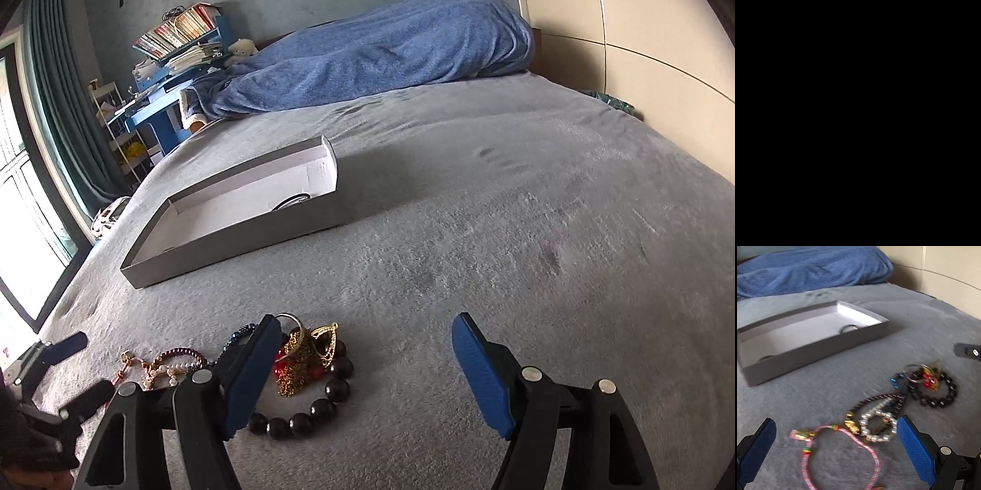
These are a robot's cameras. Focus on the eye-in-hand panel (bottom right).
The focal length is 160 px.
(1) Distance, the point at (815, 283) to the blue blanket at (806, 273) in cm?
Solution: 9.3 cm
(2) Tell me the distance between the camera and the blue blanket at (806, 273). (in cm)
Solution: 83.7 cm
(3) What's the z-distance of the grey shallow box at (811, 350) from the camera in cm?
Solution: 22.8 cm
(4) How far into the scene is the point at (802, 397), counting from the camera in cm?
Solution: 18.7 cm
(5) Is it the case that the point at (966, 428) lies farther from the camera than the point at (902, 489)?
Solution: Yes
(6) Which of the point at (884, 481) and the point at (914, 324) is the camera farther from?
Solution: The point at (914, 324)
